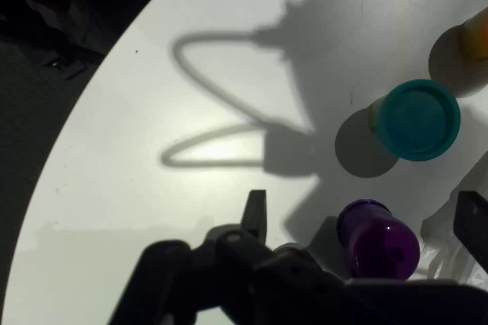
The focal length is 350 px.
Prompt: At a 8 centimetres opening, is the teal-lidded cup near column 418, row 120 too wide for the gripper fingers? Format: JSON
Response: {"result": false}

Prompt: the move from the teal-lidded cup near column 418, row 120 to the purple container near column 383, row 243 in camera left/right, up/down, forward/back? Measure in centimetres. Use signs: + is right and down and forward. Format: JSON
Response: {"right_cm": -2.2, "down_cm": 7.7, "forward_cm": 0.0}

